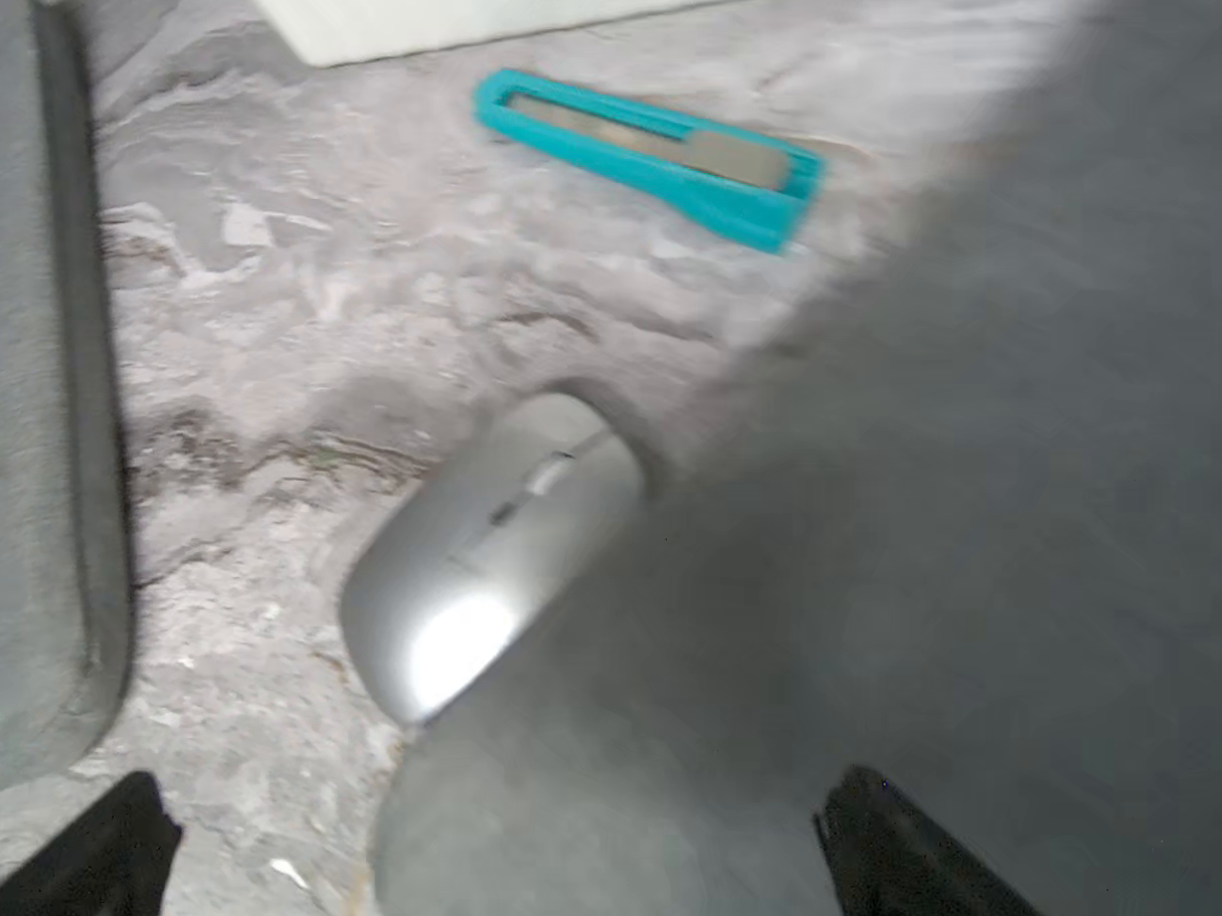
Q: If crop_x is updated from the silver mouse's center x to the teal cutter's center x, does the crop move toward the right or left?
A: Right.
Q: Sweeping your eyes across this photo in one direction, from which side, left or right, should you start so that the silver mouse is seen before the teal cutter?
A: Left.
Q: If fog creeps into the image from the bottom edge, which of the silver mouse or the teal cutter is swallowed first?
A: The silver mouse.
